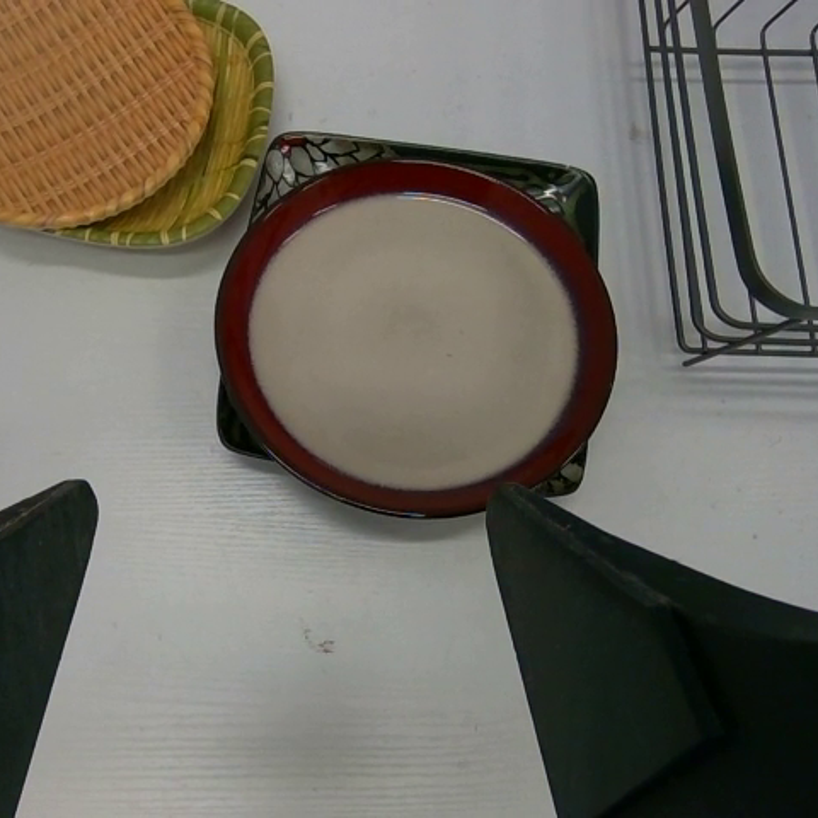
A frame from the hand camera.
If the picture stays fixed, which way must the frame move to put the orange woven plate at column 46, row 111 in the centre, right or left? left
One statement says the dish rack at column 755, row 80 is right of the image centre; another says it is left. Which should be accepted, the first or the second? the first
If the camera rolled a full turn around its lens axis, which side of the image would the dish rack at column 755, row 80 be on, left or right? right
